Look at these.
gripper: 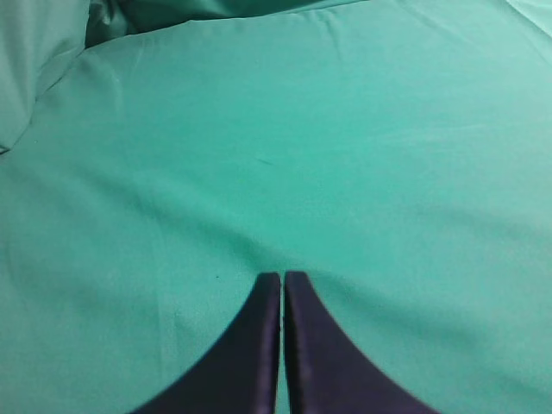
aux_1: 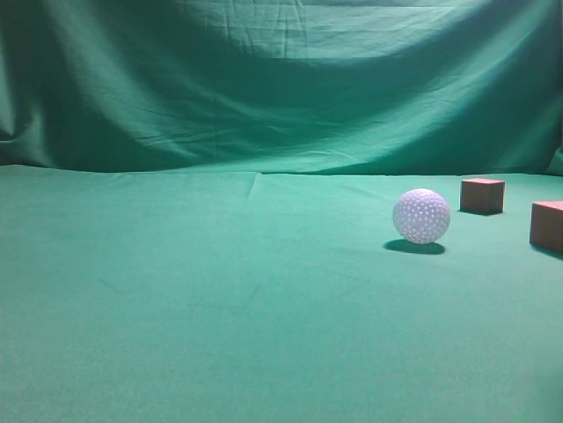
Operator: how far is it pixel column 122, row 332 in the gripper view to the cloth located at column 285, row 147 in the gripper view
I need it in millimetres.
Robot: Approximately 192 mm
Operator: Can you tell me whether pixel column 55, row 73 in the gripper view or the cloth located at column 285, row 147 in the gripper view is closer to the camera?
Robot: The cloth located at column 285, row 147 in the gripper view
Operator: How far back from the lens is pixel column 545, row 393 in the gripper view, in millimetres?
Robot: Approximately 215 mm
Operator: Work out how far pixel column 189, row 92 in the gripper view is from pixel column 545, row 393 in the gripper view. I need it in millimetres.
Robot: Approximately 377 mm
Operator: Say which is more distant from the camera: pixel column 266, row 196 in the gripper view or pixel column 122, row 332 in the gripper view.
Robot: Pixel column 266, row 196 in the gripper view
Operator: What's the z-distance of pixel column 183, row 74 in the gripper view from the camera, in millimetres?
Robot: Approximately 462 mm
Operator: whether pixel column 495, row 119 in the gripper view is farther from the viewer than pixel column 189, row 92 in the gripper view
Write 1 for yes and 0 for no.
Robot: 0
